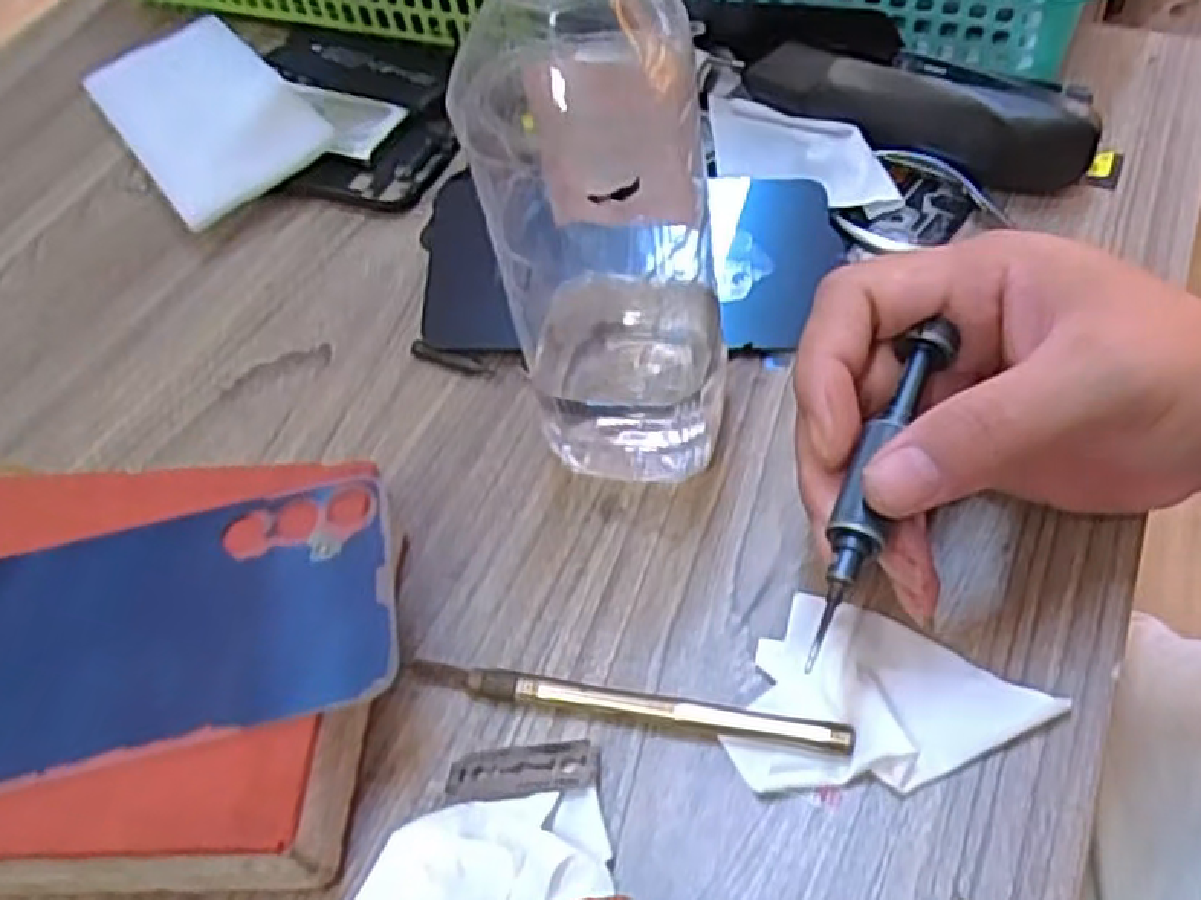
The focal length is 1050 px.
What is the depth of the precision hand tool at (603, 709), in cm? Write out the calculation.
Edges: (408, 672), (854, 743)
Real size across the line of sight ≈ 13.0 cm
Size in pixels = √((854 - 408)² + (743 - 672)²) = 452 px
Distance from the camera = focal length × real size / size in pixels = 1050 × 13.0 / 452 = 30.2 cm
